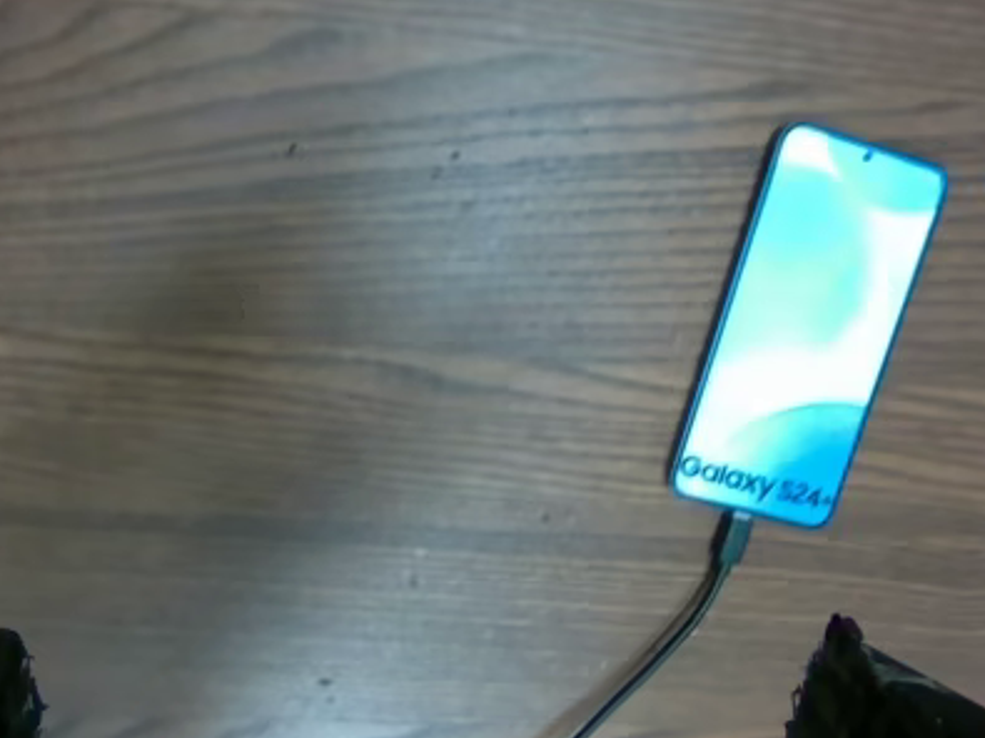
Operator: Whats the length of the phone seen at x=846, y=195
(a) 6 inches (b) 9 inches
Robot: a
Operator: What is the distance between the camera and the phone seen at x=846, y=195?
(a) 60 inches (b) 28 inches (c) 13 inches (d) 6 inches
Robot: c
